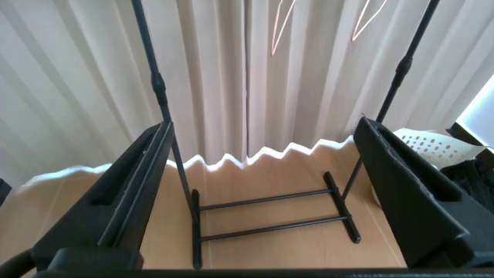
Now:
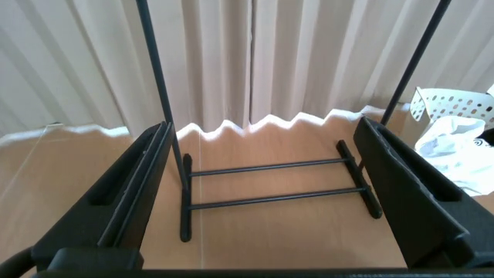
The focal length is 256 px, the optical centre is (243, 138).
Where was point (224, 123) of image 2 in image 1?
[225, 156]
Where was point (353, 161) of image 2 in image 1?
[337, 191]
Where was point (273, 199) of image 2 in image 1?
[270, 230]
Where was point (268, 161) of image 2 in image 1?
[264, 193]
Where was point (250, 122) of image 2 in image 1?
[248, 155]
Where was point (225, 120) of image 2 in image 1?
[225, 154]
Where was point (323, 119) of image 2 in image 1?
[310, 149]
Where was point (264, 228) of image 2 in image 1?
[263, 257]
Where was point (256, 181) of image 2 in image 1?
[255, 213]
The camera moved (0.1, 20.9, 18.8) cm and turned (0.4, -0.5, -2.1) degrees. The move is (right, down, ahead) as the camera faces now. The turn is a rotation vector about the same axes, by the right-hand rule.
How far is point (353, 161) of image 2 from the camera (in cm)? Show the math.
Match in image 1: (337, 191)
Lens distortion: small
With the camera's turn undone = (337, 191) rotated by (-0.4, 0.5, 2.1) degrees = (338, 197)
Parallax in y = 197 - 161 = 36 px
Pixels from centre = 197 - 138 = 59 px
Depth = (focal length * move down - pixels from centre * move ahead) / parallax = (256 * 20.9 - 59 * 18.8) / 36 = (5350.4 - 1109.2) / 36 = 4241.2 / 36 = 117.8 cm
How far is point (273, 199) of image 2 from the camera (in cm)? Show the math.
Match in image 1: (270, 230)
Lens distortion: small
With the camera's turn undone = (270, 230) rotated by (-0.4, 0.5, 2.1) degrees = (269, 233)
Parallax in y = 233 - 199 = 34 px
Pixels from centre = 233 - 138 = 95 px
Depth = (focal length * move down - pixels from centre * move ahead) / parallax = (256 * 20.9 - 95 * 18.8) / 34 = (5350.4 - 1786) / 34 = 3564.4 / 34 = 104.8 cm
